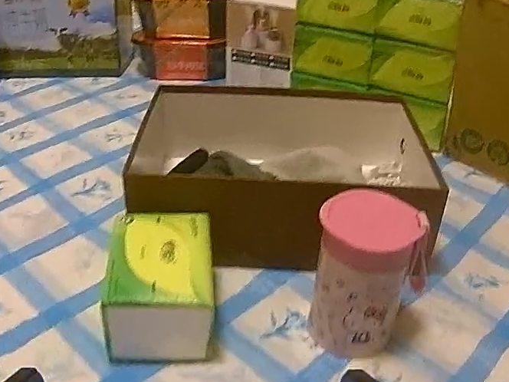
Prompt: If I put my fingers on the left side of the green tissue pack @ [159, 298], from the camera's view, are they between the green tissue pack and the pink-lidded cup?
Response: No.

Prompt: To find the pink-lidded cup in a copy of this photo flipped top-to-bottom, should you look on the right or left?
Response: Right.

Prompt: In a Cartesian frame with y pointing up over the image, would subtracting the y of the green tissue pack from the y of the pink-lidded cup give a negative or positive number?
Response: Positive.

